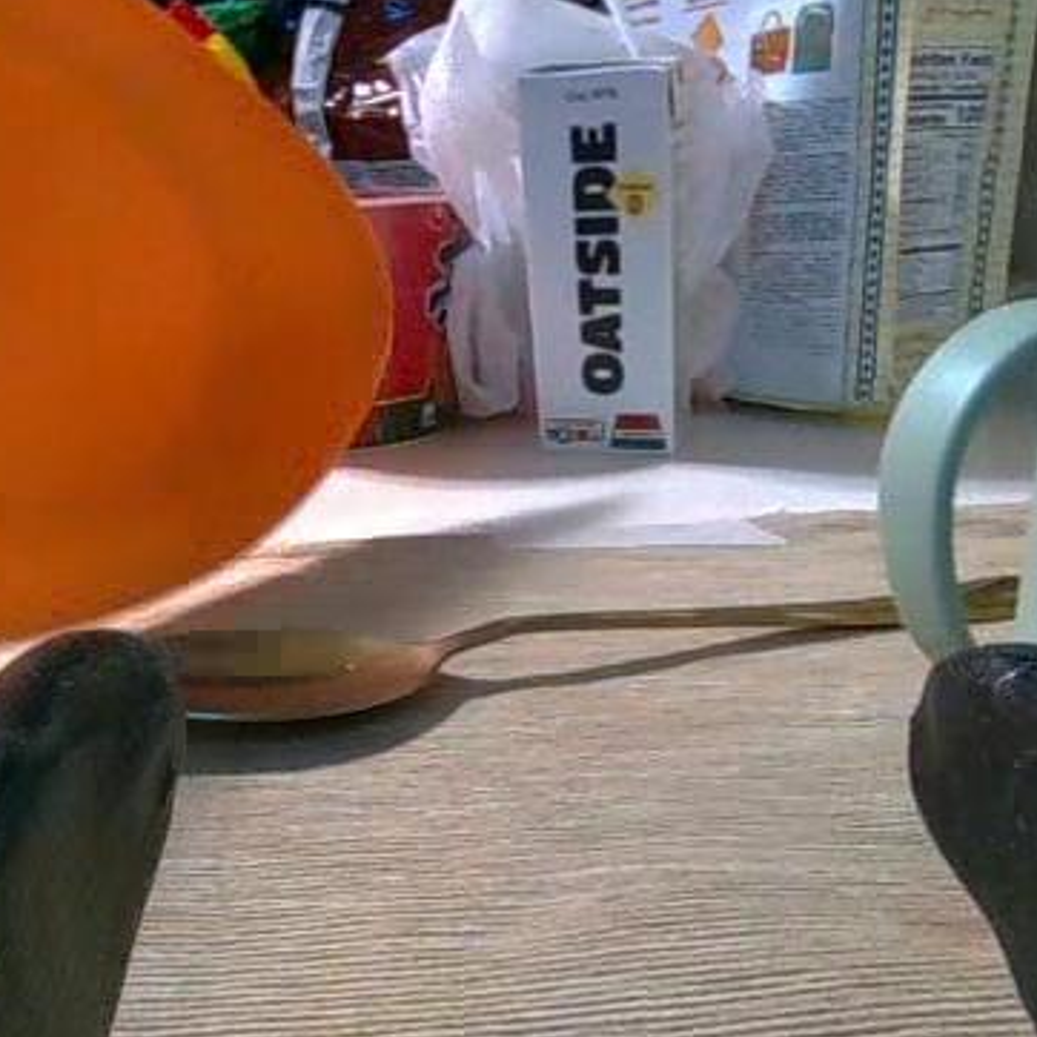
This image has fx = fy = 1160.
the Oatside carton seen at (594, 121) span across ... 1.7 inches
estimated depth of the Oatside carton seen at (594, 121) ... 13.1 inches
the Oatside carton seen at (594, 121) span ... 4.5 inches
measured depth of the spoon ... 8.4 inches
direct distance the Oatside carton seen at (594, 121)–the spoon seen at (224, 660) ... 8.2 inches
